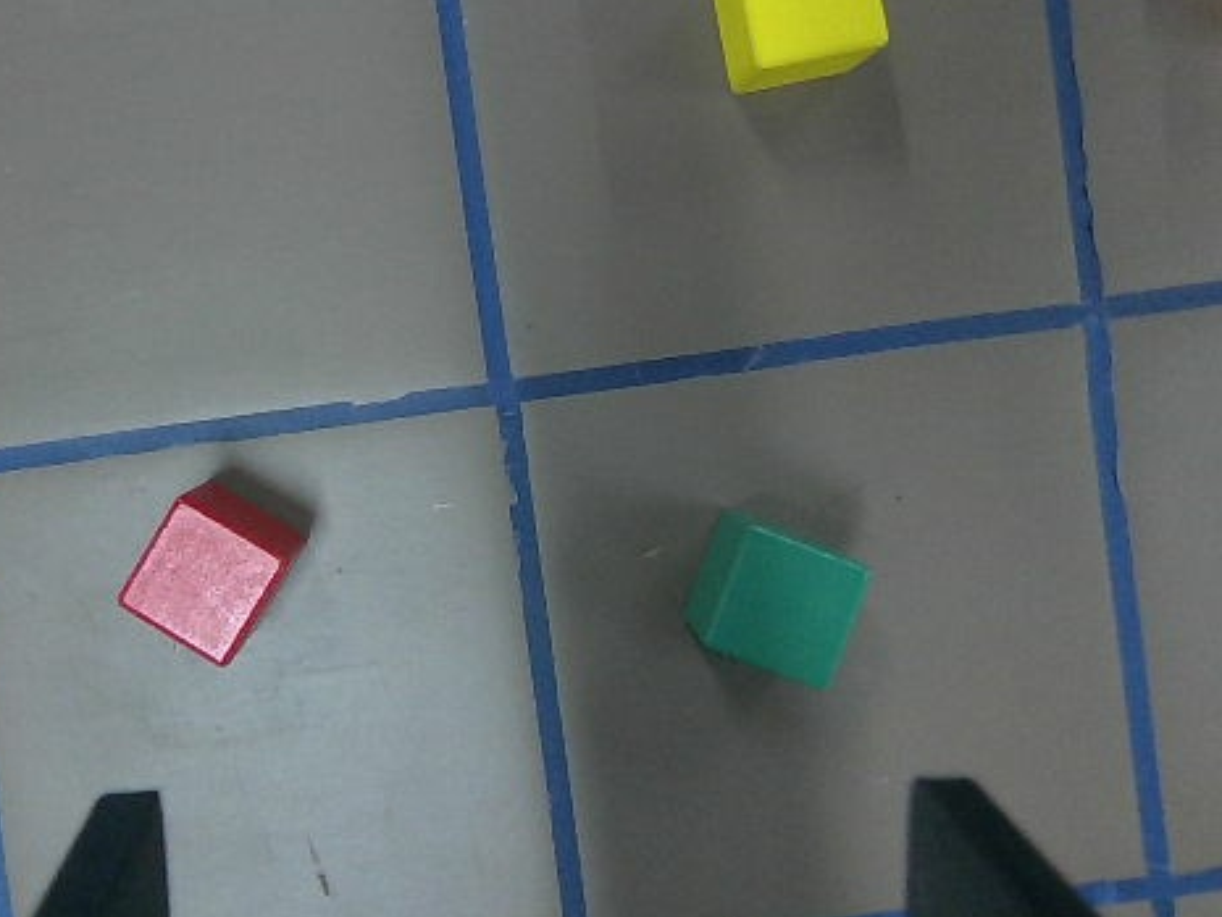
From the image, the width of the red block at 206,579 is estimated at 4.9 centimetres.
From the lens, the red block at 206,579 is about 46.0 centimetres away.
